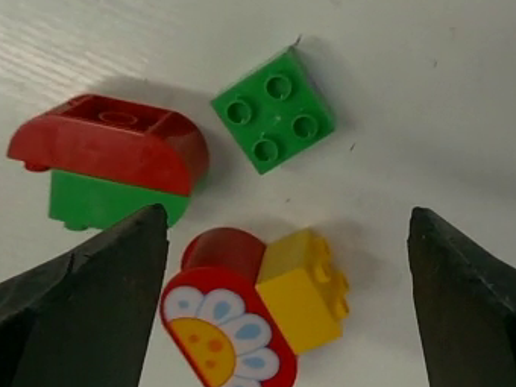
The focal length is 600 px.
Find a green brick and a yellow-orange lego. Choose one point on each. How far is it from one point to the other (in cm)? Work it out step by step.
Green brick: at (275, 114), depth ≈ 20.4 cm
Yellow-orange lego: at (302, 289), depth ≈ 20.9 cm
Gap in the image plane ≈ 6.2 cm
Depth gap = 20.9 - 20.4 = 0.5 cm
Straight-line distance = √(gap in the image plane² + depth gap²) = √(6.2² + 0.5²) = 6.2 cm
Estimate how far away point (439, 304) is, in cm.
11.2
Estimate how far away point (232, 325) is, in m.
0.215
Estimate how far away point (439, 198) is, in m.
0.229
